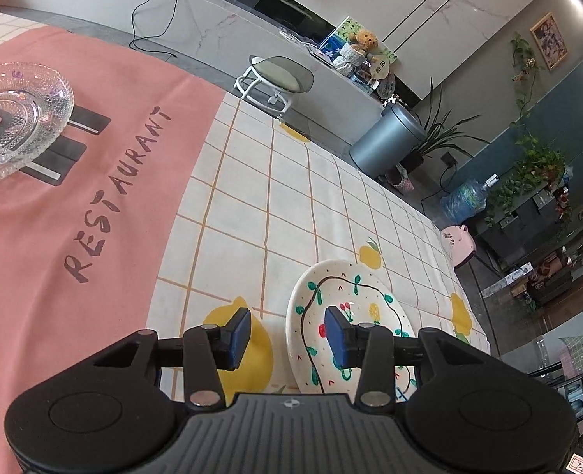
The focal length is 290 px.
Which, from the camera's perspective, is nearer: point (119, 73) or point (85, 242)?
point (85, 242)

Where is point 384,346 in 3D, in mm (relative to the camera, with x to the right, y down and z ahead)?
(29, 34, 83)

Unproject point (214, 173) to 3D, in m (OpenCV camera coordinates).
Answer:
(-0.062, -0.051, 0.226)

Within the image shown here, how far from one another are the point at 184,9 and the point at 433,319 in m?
1.449

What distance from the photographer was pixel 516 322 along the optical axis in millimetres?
2275

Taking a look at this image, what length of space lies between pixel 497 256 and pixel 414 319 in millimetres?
3172

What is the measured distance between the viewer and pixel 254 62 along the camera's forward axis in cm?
106.3

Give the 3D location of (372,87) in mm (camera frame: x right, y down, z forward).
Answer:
(453, -837, 1426)

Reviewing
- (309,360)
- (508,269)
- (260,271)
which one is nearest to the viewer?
(309,360)

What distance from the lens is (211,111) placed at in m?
0.274

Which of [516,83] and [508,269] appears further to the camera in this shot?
[508,269]

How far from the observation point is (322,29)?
4.278 ft

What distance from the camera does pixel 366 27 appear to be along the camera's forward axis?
1.250m

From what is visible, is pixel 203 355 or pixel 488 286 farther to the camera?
pixel 488 286

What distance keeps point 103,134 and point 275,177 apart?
160mm

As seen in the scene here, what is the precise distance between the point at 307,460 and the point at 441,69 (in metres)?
1.974

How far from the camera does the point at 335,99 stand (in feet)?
4.537

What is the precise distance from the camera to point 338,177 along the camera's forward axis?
1.168 ft

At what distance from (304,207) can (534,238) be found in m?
3.296

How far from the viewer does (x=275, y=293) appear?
198mm

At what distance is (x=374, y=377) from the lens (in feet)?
0.219

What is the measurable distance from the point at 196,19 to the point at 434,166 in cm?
190.6

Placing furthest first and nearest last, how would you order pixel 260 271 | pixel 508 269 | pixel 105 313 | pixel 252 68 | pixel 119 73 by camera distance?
pixel 508 269, pixel 252 68, pixel 119 73, pixel 260 271, pixel 105 313
